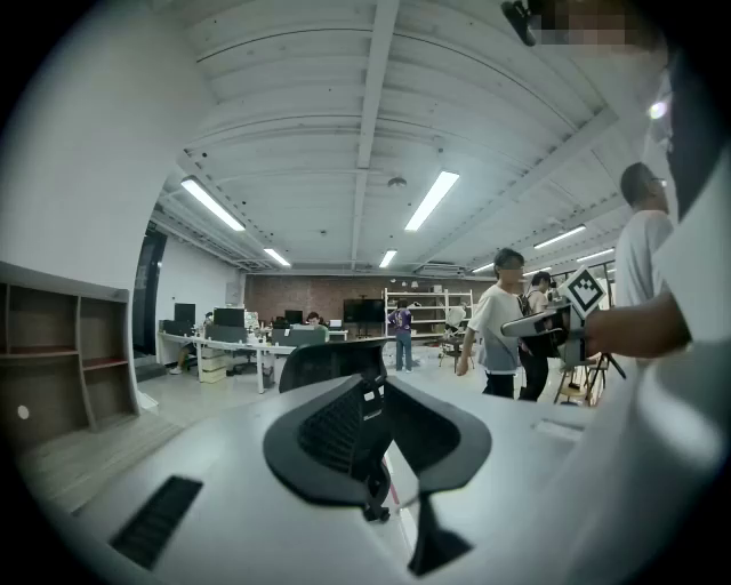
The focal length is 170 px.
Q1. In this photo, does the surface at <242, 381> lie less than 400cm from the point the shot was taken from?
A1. Yes

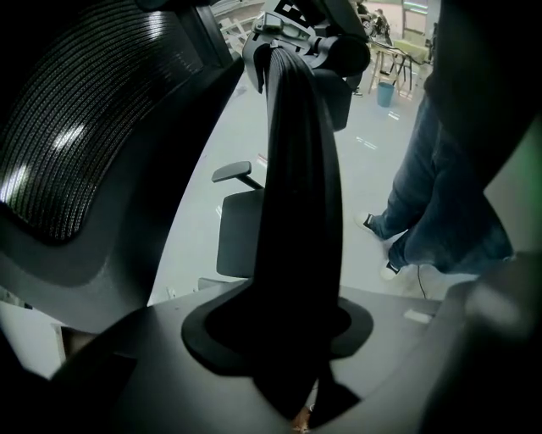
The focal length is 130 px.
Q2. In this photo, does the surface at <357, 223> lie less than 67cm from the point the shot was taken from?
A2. No

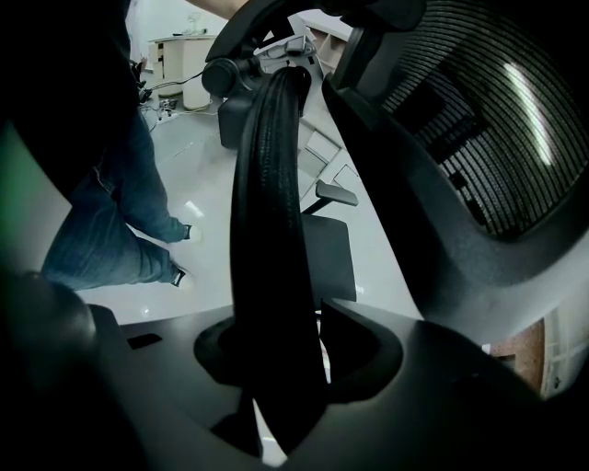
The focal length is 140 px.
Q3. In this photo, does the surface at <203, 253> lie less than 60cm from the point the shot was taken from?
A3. No

